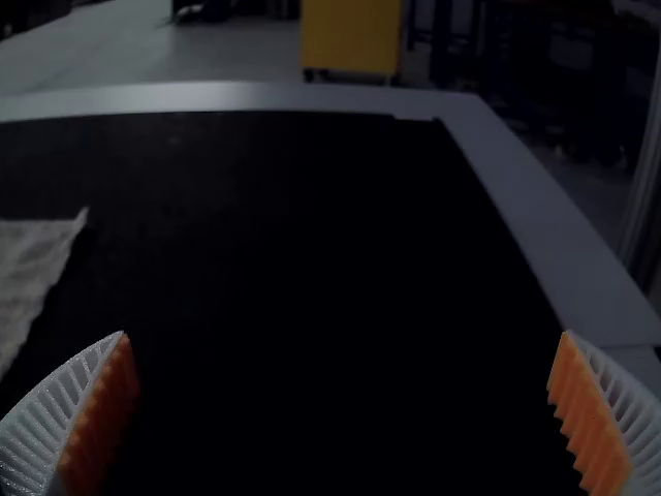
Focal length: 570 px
Of the towel seen at x=31, y=269 and the spot at pixel x=490, y=189, the one sitting further away is the spot at pixel x=490, y=189.
The z-distance from the camera to the spot at pixel x=145, y=133 is eighty centimetres.
From where the picture was taken, the spot at pixel x=373, y=23 is about three hundred seventy-four centimetres away.
Relative to the camera, the spot at pixel x=63, y=154 sits at a depth of seventy-two centimetres.
